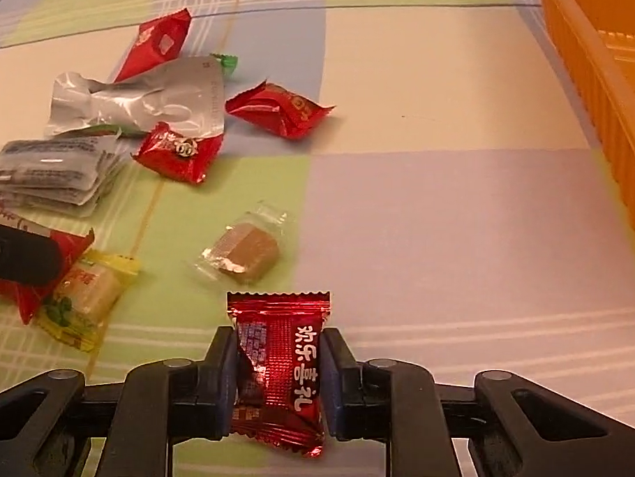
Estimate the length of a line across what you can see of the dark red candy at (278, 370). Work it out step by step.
Real size ≈ 4.4 cm
Opposite edges: (278, 293), (278, 448)
Size in pixels = 448 - 293 = 155 px
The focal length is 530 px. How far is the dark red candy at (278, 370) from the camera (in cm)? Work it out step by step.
Distance from the camera = focal length · real size / size in pixels = 530 · 4.4 / 155 = 15.0 cm
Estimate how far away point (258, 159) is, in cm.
26.0
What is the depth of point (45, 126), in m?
0.301
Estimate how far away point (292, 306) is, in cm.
14.8
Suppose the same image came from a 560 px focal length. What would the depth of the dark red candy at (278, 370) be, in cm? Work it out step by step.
Distance from the camera = focal length · real size / size in pixels = 560 · 4.4 / 155 = 15.9 cm
